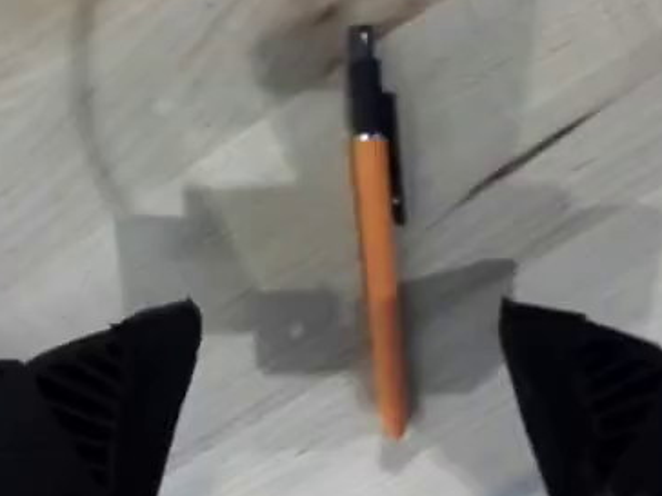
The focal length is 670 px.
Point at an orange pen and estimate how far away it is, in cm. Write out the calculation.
Position in the image: (377, 177)
Edge pixels: (362, 25), (400, 436)
Apparent span = sqrt((400 - 362)**2 + (436 - 25)**2) = 413 px
Physical span ~ 14.3 cm
Distance from the camera = focal length * physical span / apparent span = 670 * 14.3 / 413 = 23.2 cm
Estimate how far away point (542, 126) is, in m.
0.22
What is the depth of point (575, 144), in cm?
21.9
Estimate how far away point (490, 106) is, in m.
0.21
